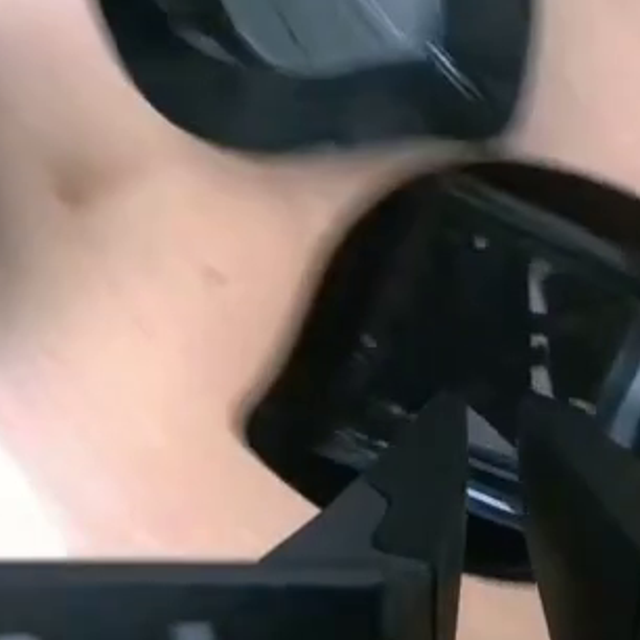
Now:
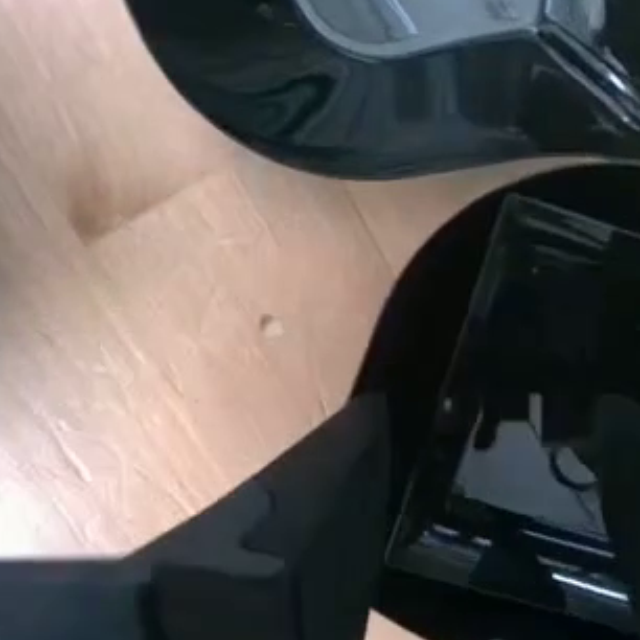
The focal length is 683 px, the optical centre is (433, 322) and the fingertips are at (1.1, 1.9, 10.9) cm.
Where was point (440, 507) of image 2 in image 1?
[358, 413]
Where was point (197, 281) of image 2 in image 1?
[162, 248]
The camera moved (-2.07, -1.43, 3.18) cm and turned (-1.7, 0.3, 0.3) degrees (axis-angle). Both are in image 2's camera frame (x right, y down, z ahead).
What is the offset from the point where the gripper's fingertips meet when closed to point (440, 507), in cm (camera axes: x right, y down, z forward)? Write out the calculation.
Match in image 1: (358, 413)
Lens distortion: small
Corrected for the turn = (358, 413) rotated by (1.7, -0.3, -0.3) degrees = (355, 393)
Parallax in y = 393 - 507 = -114 px
Pixels from centre = 393 - 322 = 71 px
Depth = (focal length · move down - pixels from centre · move ahead) / parallax = (683 · (-1.43) - 71 · 3.18) / (-114) = (-976.69 - 225.78) / (-114) = -1202.47 / (-114) = 10.5 cm
Right of the camera = (x - centre x) · depth / focal length = (440 - 433) · 10.5 / 683 = 0.1 cm
Down from the camera = (y - centre y) · depth / focal length = (507 - 322) · 10.5 / 683 = 2.8 cm
From the fingertips = (right, down, depth) - fingertips = (0.1, 2.8, 10.5) - (1.1, 1.9, 10.9) = (-1.0, 0.9, -0.4) cm
Between the fingers? yes
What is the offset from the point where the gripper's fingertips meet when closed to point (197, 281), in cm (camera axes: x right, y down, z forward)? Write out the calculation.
Match in image 1: (162, 248)
Lens distortion: small
Corrected for the turn = (162, 248) rotated by (1.7, -0.3, -0.3) degrees = (156, 229)
Parallax in y = 229 - 281 = -52 px
Pixels from centre = 229 - 322 = -93 px
Depth = (focal length · move down - pixels from centre · move ahead) / parallax = (683 · (-1.43) - (-93) · 3.18) / (-52) = (-976.69 - (-295.74)) / (-52) = -680.95 / (-52) = 13.1 cm
Right of the camera = (x - centre x) · depth / focal length = (197 - 433) · 13.1 / 683 = -4.5 cm
Down from the camera = (y - centre y) · depth / focal length = (281 - 322) · 13.1 / 683 = -0.8 cm
From the fingertips = (right, down, depth) - fingertips = (-4.5, -0.8, 13.1) - (1.1, 1.9, 10.9) = (-5.6, -2.7, 2.2) cm
Between the fingers? no
